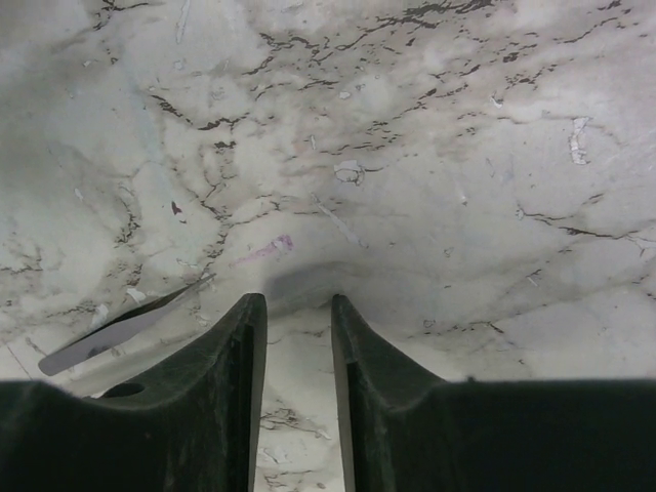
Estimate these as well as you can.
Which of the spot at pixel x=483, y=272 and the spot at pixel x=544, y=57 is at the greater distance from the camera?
spot at pixel x=483, y=272
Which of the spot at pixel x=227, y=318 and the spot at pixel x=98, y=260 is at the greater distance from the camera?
spot at pixel x=98, y=260
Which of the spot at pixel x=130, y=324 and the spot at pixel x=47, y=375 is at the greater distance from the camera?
spot at pixel x=47, y=375
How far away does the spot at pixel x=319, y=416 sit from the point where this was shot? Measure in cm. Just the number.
17.9
